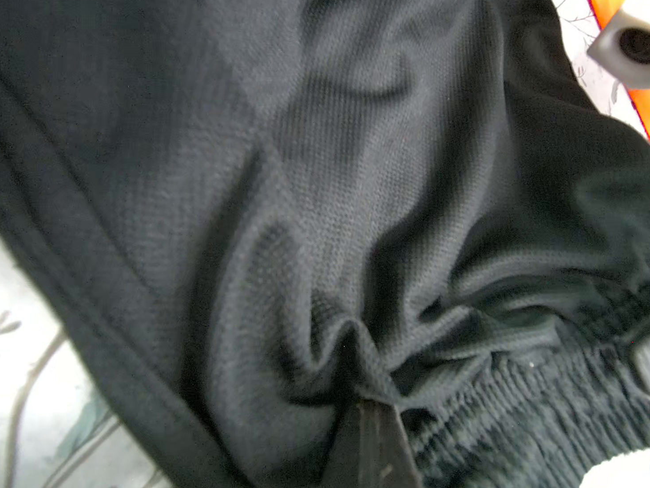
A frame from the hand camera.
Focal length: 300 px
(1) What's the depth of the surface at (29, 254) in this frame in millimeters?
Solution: Its depth is about 76mm.
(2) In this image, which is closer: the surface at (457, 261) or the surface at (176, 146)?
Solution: That's the surface at (176, 146).
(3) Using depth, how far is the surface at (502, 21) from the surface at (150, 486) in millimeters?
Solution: About 204mm.
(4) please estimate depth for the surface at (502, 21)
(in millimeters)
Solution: That's 127mm.
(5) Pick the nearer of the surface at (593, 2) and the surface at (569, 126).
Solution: The surface at (569, 126) is closer to the camera.
